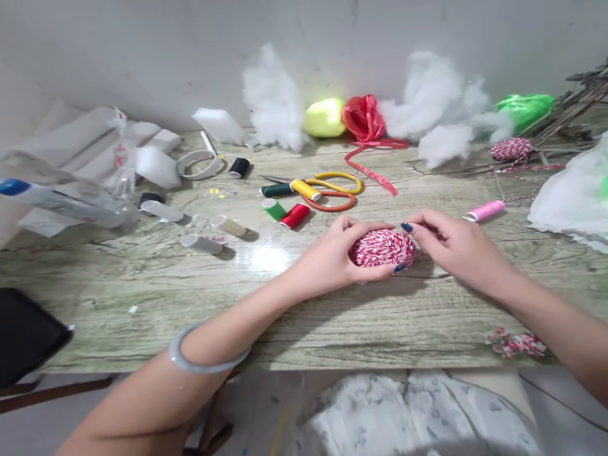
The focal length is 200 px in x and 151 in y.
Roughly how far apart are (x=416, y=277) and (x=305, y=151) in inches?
14.73

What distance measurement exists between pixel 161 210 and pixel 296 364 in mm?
335

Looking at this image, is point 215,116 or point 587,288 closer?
point 587,288

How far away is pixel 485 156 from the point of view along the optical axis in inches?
12.22

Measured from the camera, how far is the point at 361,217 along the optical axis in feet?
1.00

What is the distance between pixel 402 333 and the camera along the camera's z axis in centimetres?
20.9

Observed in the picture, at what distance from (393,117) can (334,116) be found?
114mm

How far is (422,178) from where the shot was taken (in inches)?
12.47

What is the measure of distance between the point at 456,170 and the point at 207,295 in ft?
1.55

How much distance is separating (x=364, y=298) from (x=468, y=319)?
0.404ft

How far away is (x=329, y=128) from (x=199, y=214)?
319 mm

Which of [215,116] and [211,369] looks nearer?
[211,369]

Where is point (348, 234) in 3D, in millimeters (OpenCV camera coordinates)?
(49, 10, 214)

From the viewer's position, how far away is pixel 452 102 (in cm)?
28.3

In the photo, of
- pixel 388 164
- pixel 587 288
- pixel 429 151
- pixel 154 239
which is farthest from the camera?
pixel 154 239

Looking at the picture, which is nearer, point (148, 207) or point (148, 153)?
point (148, 207)

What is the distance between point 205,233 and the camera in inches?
14.34

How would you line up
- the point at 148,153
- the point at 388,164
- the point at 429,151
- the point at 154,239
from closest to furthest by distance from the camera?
1. the point at 429,151
2. the point at 388,164
3. the point at 154,239
4. the point at 148,153

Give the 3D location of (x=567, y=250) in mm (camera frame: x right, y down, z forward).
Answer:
(352, 40, 193)

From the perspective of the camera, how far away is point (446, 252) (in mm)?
161

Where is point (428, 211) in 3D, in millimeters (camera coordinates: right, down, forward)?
(123, -22, 174)

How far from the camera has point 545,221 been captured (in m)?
0.20

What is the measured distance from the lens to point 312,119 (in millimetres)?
402
